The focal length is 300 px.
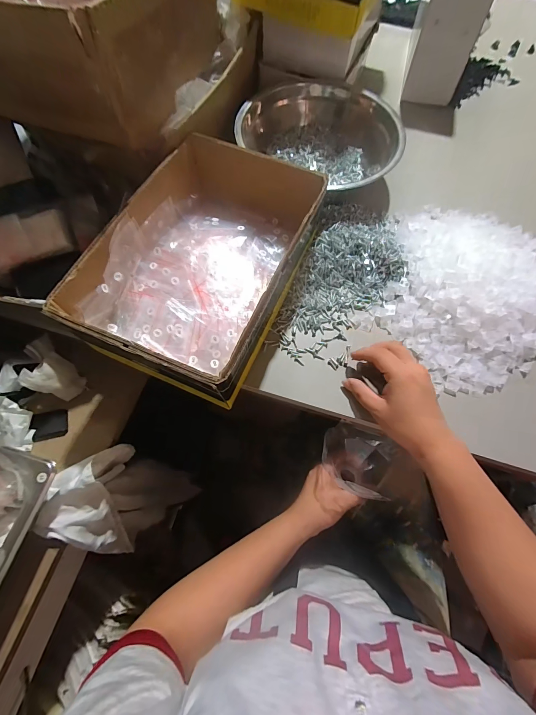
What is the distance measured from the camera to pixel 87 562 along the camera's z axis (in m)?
0.56

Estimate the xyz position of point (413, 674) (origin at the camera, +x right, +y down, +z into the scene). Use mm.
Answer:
(113, 247, 235)

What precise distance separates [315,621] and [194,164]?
56.4cm

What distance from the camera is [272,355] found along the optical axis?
1.296 feet

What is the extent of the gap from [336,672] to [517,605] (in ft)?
0.56

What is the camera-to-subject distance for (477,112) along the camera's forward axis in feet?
1.99

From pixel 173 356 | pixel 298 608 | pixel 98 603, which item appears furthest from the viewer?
pixel 98 603

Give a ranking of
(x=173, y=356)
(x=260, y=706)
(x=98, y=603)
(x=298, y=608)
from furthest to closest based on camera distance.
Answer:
(x=98, y=603) > (x=173, y=356) > (x=298, y=608) > (x=260, y=706)

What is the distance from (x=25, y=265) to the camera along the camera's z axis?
0.36 metres

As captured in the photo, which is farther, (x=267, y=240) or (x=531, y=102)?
(x=531, y=102)

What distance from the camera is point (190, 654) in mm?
298

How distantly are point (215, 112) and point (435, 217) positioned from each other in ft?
1.22

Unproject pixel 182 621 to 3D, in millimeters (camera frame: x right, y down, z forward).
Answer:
(-89, 274, 313)

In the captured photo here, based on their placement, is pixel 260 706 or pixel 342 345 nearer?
pixel 260 706

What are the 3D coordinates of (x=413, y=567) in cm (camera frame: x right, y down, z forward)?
(21.3, 30.7, 44.0)

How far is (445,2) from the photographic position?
487 mm

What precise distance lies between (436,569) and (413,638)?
22.5 cm

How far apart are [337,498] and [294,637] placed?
0.16 meters

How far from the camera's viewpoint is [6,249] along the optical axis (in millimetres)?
363

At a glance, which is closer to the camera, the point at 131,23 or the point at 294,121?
the point at 131,23

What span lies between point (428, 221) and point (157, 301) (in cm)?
42.0

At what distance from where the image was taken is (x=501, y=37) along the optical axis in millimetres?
700

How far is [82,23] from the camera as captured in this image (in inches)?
10.30
